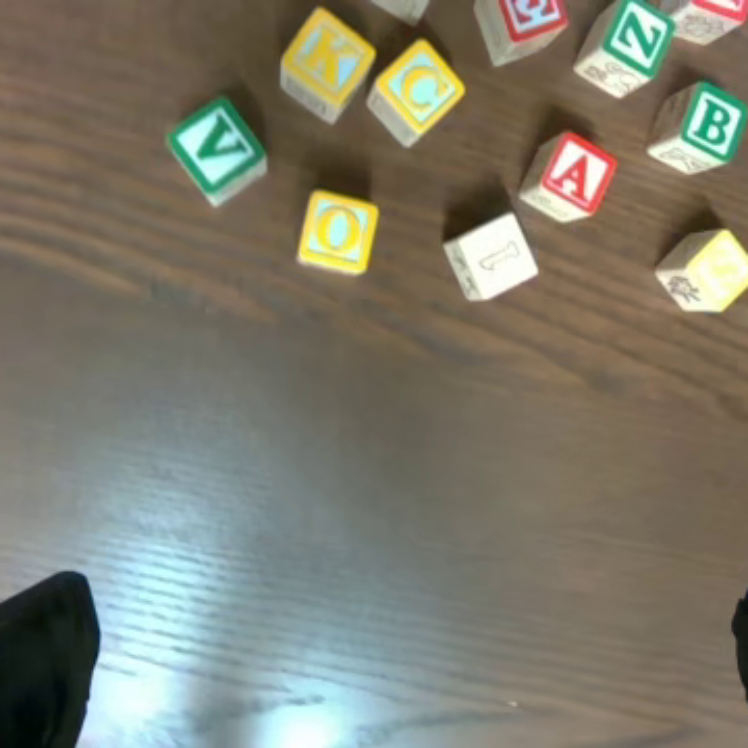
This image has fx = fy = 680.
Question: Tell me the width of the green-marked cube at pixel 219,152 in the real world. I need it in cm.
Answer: 3.0 cm

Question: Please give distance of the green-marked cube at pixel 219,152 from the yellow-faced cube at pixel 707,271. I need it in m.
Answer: 0.232 m

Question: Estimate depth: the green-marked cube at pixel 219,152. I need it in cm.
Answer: 27.7 cm

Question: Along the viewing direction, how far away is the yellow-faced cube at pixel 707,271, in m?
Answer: 0.327 m

